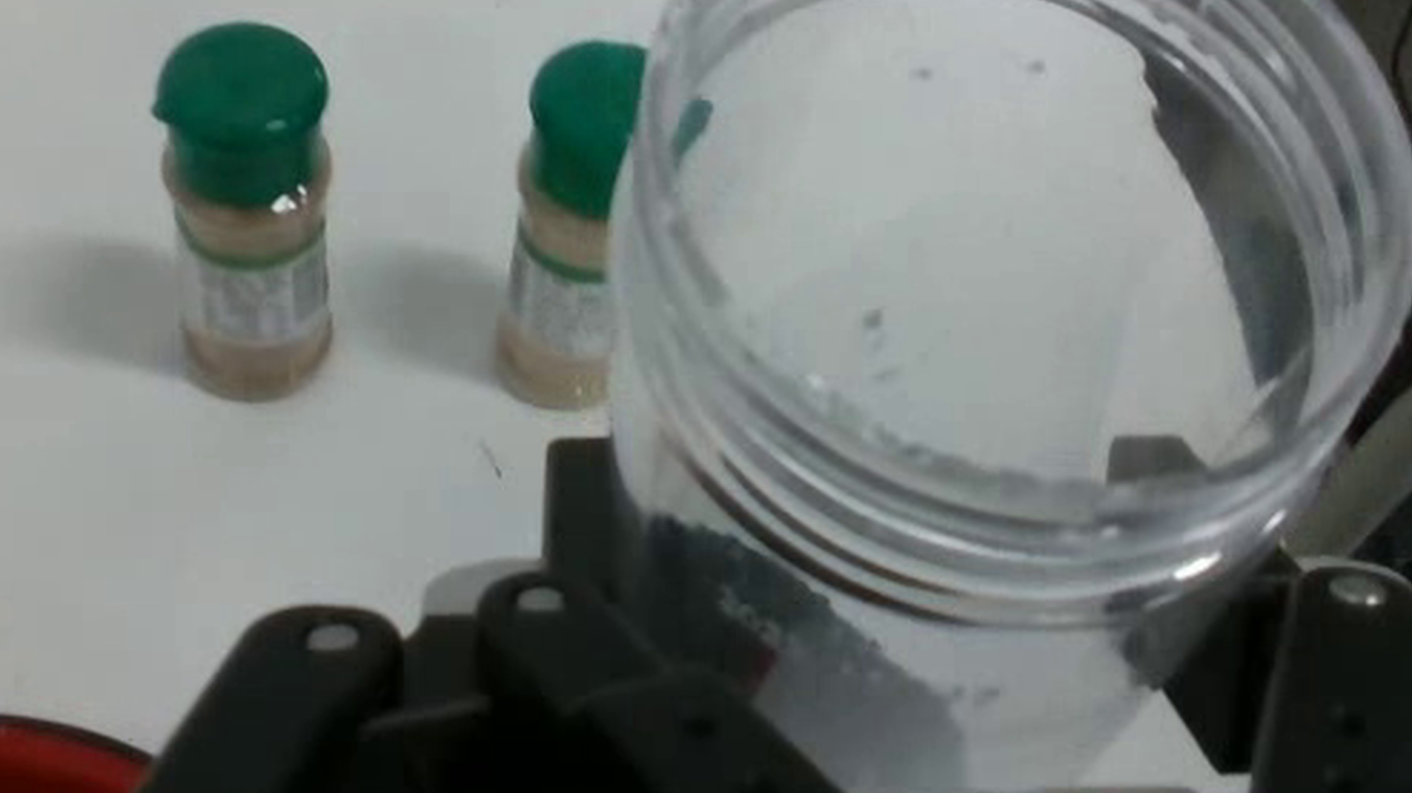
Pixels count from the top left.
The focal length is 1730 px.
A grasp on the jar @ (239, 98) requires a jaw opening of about 3 centimetres.
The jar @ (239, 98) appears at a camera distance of 37 centimetres.
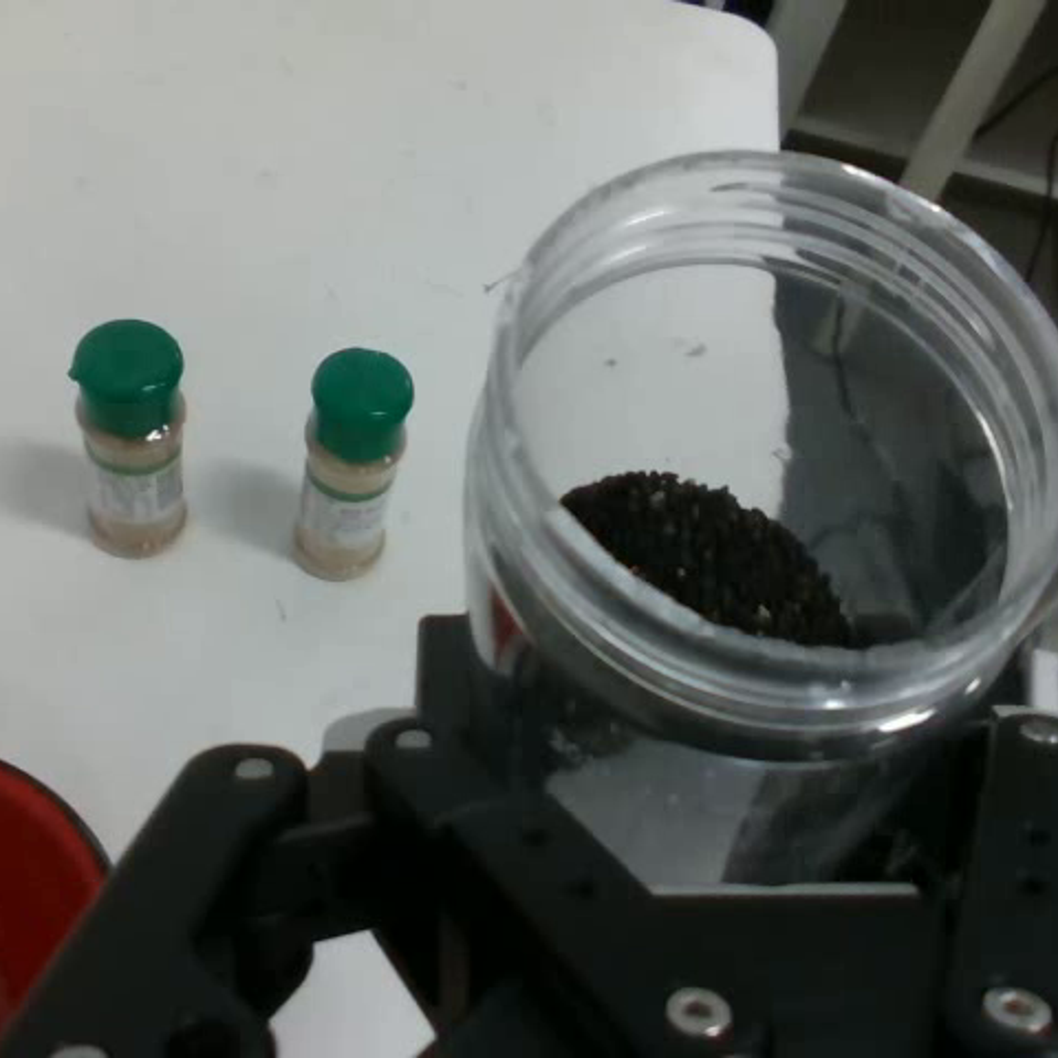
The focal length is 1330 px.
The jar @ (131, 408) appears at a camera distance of 45 centimetres.
